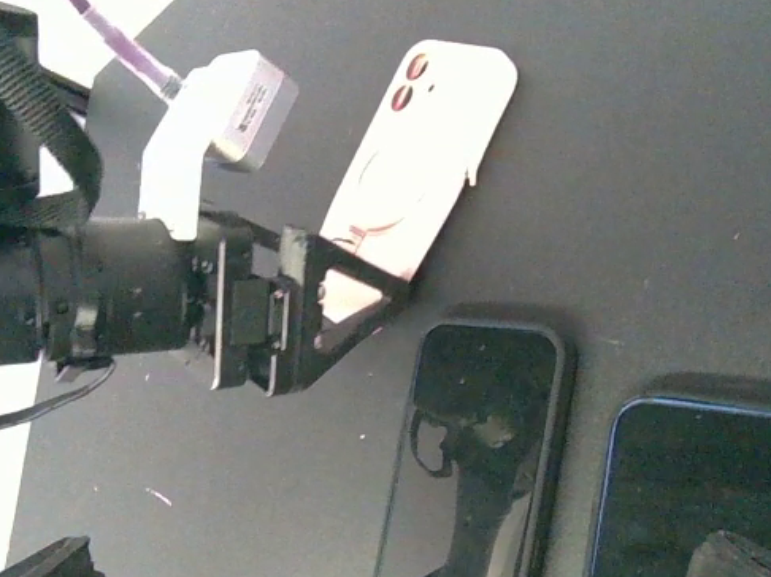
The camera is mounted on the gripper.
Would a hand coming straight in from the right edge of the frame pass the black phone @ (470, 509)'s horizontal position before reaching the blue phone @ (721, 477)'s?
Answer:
no
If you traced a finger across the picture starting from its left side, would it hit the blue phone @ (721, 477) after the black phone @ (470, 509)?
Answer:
yes
